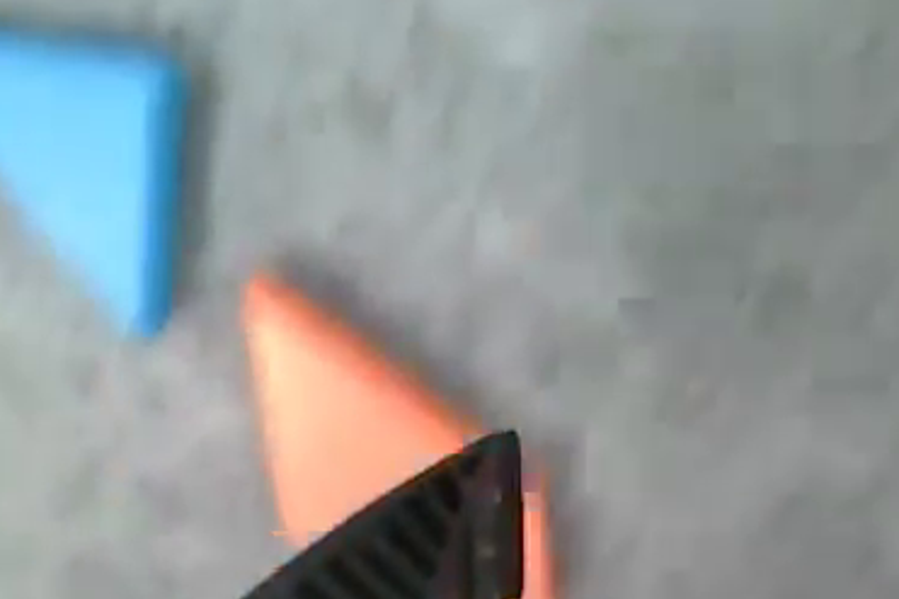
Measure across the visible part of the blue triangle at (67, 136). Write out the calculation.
True size: about 2.6 cm
Opposite edges: (6, 192), (159, 54)
Size in the image = sqrt((159 - 6)^2 + (192 - 54)^2) = 206 px
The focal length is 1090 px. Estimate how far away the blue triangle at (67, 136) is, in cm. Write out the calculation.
Depth = focal length * true size / size in the image = 1090 * 2.6 / 206 = 13.8 cm
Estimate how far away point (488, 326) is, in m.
0.155
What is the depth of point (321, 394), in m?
0.147
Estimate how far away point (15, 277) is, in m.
0.148
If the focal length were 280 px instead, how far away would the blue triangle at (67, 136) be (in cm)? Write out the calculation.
Depth = focal length * true size / size in the image = 280 * 2.6 / 206 = 3.5 cm
